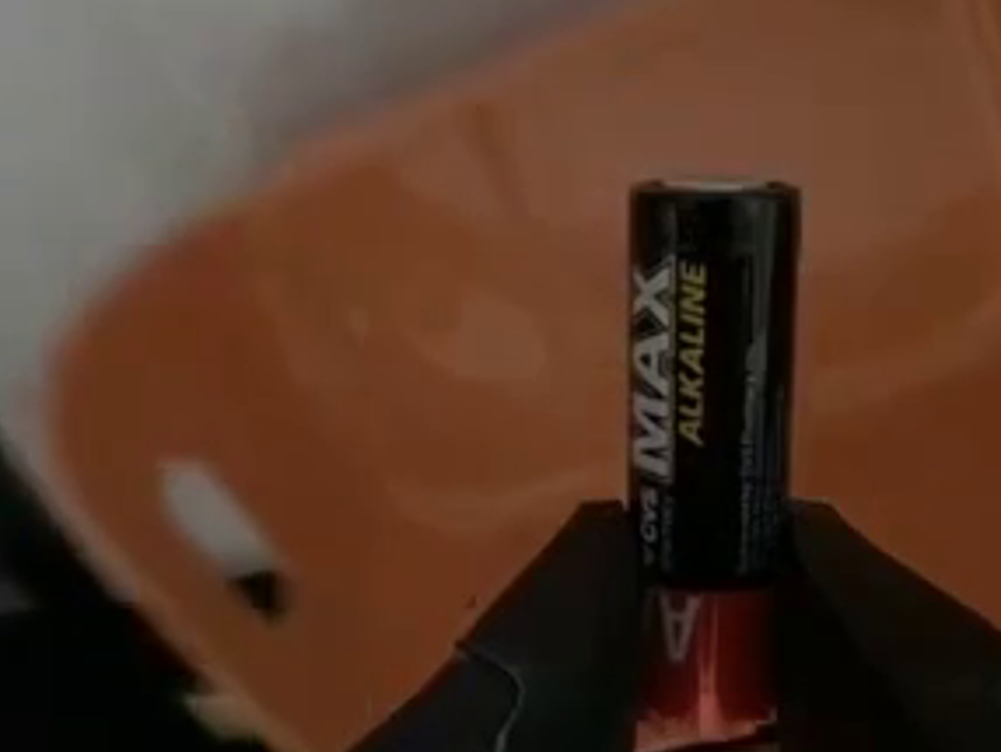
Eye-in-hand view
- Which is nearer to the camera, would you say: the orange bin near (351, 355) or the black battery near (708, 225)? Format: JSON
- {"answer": "black battery"}
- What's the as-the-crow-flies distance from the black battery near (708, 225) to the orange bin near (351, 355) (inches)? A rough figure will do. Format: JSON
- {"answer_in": 4}
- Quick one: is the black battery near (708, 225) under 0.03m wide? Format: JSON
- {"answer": true}
